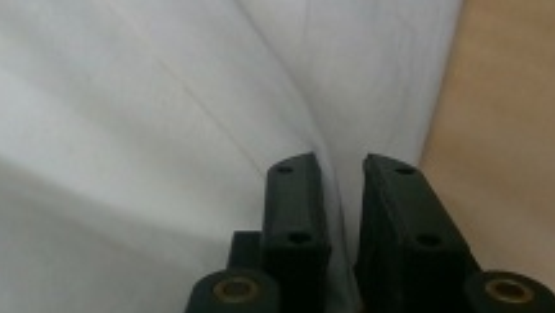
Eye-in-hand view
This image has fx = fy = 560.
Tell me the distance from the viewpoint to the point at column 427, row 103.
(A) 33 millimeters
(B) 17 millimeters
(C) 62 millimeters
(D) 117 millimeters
D
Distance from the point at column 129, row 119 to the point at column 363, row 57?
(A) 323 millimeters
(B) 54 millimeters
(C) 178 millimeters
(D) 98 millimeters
B
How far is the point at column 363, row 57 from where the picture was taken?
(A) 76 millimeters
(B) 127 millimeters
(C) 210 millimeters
B
